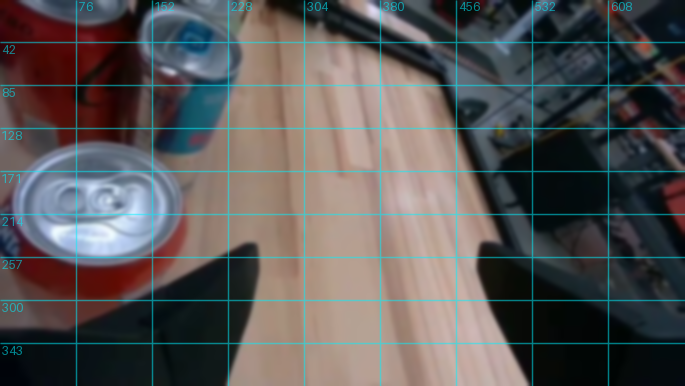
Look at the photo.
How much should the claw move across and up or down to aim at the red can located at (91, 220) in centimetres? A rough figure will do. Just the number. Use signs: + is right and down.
[-10, 0]
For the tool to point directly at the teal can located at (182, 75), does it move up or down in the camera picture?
up
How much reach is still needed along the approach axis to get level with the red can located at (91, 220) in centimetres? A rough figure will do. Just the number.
2
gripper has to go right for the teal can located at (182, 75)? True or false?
False.
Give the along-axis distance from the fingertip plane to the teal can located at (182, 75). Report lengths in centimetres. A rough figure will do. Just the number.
9
